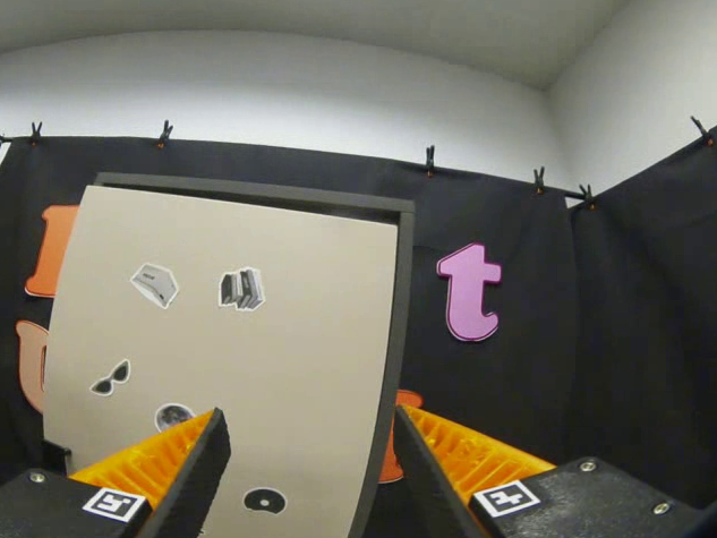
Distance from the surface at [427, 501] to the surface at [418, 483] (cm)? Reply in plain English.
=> Approximately 1.2 cm.
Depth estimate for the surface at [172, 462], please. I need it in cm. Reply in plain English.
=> It's 9.6 cm away.
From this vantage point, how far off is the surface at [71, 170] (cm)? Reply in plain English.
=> 62.6 cm.
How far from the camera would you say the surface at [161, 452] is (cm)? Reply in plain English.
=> The surface at [161, 452] sits about 9.7 cm away.
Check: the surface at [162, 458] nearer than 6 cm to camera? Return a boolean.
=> False
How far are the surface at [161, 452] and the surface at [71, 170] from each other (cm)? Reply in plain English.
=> I get 86.4 cm.
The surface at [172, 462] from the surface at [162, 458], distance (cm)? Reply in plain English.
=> Close to 0.5 cm.
